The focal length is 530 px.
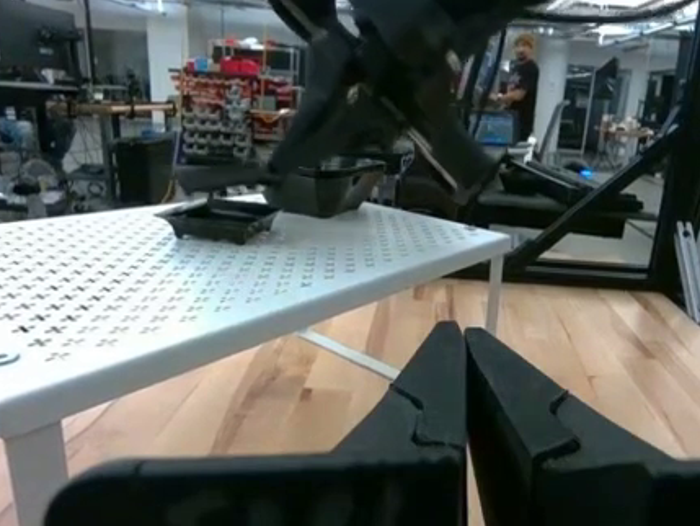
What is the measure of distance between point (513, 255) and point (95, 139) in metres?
3.456

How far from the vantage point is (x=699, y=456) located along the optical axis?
37.6 cm

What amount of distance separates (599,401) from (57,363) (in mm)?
424

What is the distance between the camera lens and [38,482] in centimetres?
19.0

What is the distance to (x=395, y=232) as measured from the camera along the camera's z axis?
38.6cm

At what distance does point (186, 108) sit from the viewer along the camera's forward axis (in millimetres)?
3731

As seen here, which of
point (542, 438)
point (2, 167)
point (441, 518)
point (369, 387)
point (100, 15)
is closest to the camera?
point (441, 518)

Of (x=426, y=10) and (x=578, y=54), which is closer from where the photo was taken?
(x=426, y=10)

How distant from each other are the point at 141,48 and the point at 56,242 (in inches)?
171.66

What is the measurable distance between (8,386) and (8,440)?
0.055ft

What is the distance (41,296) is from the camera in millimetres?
251

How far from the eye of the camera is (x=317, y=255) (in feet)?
1.070

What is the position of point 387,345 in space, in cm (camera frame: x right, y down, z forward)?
(4.0, 8.5, 54.5)

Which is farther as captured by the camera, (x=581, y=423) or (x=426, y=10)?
(x=426, y=10)

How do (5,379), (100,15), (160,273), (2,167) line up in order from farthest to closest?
1. (100,15)
2. (2,167)
3. (160,273)
4. (5,379)

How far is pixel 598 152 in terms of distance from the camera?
338.5 centimetres

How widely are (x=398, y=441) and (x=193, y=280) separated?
231 millimetres

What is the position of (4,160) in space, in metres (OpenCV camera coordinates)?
(-1.654, -0.495, 2.772)

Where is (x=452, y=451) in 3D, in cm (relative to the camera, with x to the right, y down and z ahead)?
(1.2, 2.1, 5.8)

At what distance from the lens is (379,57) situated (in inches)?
11.95

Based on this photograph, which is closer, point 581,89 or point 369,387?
point 369,387

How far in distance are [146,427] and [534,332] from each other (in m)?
0.402

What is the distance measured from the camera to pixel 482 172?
0.324 meters
